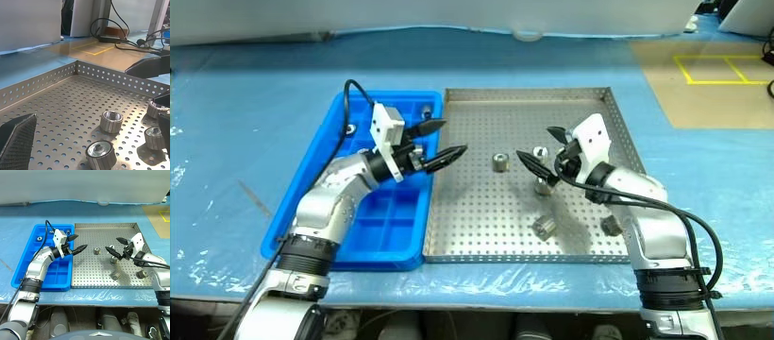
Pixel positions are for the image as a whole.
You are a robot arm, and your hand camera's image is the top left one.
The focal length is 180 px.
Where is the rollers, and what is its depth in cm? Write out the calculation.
Position in the image: (101, 155)
Edge pixels: (87, 159), (114, 153)
Span in pixels = sqrt((114 - 87)**2 + (159 - 153)**2) = 28 px
Physical span ~ 3.4 cm
Depth = focal length * physical span / span in pixels = 180 * 3.4 / 28 = 21.9 cm
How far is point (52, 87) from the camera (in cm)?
41.8
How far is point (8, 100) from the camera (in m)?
0.324
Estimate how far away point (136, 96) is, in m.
0.418
